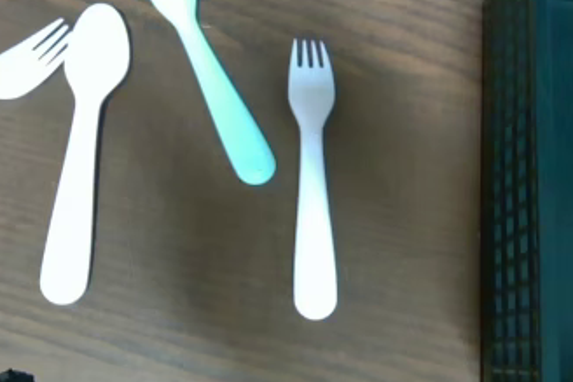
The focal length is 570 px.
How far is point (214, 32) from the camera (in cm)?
32.5
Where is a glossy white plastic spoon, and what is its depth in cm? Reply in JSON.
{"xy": [98, 54], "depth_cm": 30.9}
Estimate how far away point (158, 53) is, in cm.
31.7
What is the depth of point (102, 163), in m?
0.298
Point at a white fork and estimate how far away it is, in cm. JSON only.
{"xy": [308, 72], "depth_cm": 32.3}
